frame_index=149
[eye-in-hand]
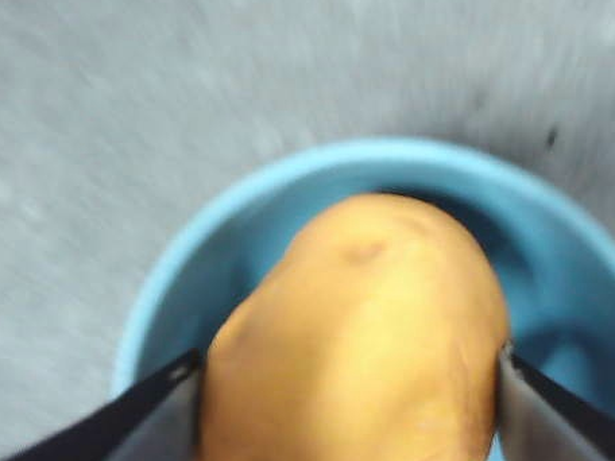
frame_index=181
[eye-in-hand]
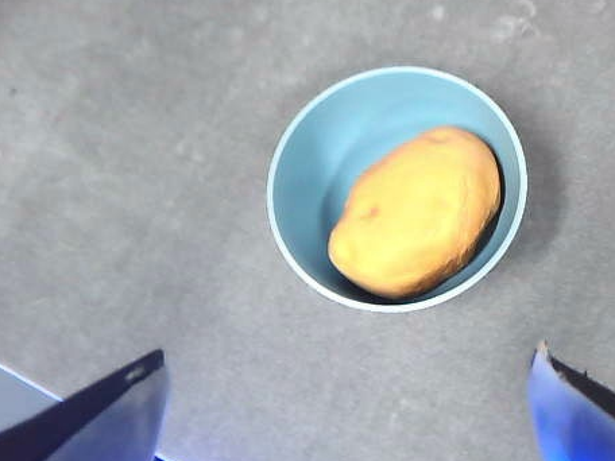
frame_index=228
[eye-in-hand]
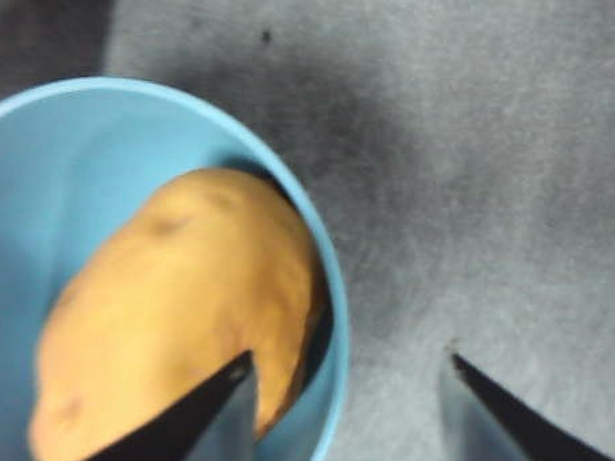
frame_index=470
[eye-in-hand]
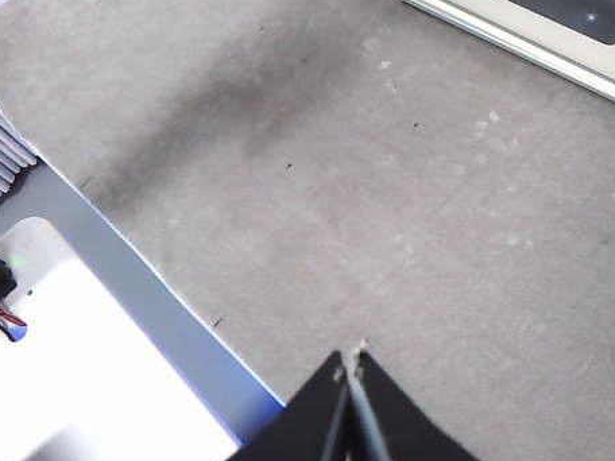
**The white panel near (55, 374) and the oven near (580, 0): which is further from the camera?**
the white panel

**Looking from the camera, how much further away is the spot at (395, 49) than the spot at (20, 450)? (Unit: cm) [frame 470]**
~8.6 centimeters

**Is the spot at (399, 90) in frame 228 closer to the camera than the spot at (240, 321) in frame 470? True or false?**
true

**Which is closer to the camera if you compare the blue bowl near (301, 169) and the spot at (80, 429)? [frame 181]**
the spot at (80, 429)

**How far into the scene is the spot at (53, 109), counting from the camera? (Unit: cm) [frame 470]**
~69.2 centimeters

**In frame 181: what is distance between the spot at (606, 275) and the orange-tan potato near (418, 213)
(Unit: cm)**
~10.7 centimeters

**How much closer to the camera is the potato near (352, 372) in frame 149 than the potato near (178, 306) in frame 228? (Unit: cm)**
4.4 centimeters

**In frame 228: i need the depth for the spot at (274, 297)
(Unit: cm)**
~15.2 centimeters

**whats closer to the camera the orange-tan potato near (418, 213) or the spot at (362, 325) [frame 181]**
the orange-tan potato near (418, 213)

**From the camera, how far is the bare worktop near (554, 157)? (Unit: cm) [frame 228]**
~17.7 centimeters

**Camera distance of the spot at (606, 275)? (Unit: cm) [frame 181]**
~29.7 centimeters

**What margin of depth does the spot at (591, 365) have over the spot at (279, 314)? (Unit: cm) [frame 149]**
~3.5 centimeters

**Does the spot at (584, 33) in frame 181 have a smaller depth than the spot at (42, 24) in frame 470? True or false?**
true

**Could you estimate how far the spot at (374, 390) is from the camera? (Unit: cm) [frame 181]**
~31.0 centimeters

